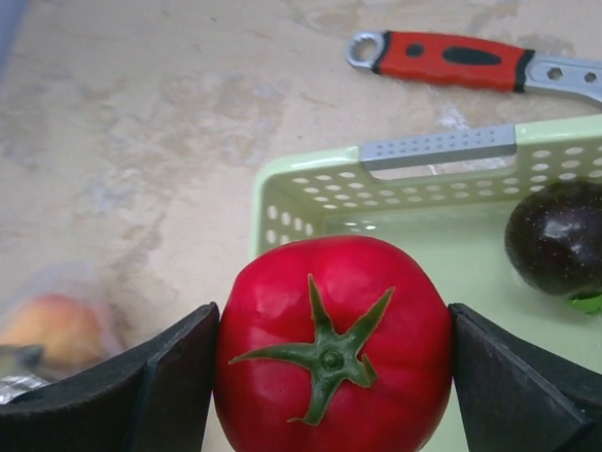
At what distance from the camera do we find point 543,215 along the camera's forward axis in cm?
21.6

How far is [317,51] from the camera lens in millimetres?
369

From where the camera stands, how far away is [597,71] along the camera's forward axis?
26.4 cm

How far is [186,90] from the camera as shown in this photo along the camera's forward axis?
0.422 meters

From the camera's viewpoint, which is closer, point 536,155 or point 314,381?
point 314,381

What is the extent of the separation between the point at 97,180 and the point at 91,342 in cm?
16.9

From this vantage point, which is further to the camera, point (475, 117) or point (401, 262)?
point (475, 117)

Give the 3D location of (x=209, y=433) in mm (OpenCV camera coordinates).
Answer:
(-68, 155, 335)

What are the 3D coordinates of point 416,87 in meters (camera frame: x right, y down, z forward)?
(0.085, -0.102, 0.324)

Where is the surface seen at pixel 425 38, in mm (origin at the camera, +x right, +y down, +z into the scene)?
(89, -133, 313)

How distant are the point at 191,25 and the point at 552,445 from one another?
0.456 meters

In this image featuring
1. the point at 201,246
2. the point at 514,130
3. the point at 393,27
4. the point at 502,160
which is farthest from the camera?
the point at 201,246

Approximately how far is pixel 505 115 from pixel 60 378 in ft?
1.112

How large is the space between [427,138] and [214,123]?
0.743ft

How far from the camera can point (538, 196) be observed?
22.6cm

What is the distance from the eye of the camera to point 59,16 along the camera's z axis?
53.3cm

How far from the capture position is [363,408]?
0.372ft

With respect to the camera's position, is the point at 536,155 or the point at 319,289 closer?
the point at 319,289

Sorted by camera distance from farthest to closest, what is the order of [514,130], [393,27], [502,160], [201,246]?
[201,246], [393,27], [502,160], [514,130]

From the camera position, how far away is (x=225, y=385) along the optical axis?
12.5 centimetres

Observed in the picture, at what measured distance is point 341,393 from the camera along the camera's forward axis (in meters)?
0.114

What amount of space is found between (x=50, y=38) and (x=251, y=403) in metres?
0.553
